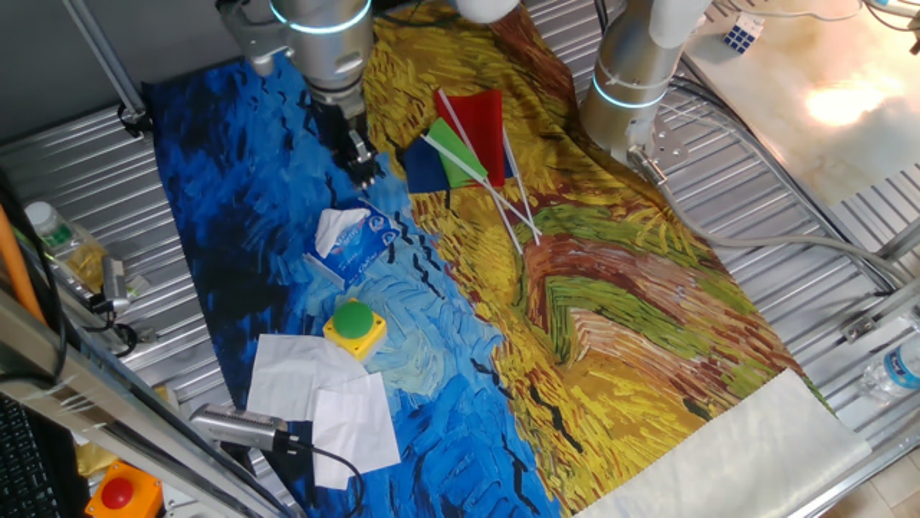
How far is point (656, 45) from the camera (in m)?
0.965
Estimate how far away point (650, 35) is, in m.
0.950
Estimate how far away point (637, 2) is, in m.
0.922
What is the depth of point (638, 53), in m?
0.987
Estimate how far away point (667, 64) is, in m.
1.009
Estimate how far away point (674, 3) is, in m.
0.883
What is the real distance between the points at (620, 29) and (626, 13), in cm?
2.8
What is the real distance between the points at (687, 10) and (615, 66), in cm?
14.6
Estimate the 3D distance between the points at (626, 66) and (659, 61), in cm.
5.0
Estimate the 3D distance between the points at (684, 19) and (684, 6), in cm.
3.1
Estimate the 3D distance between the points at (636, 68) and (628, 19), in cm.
7.9
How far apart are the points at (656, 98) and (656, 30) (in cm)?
16.0
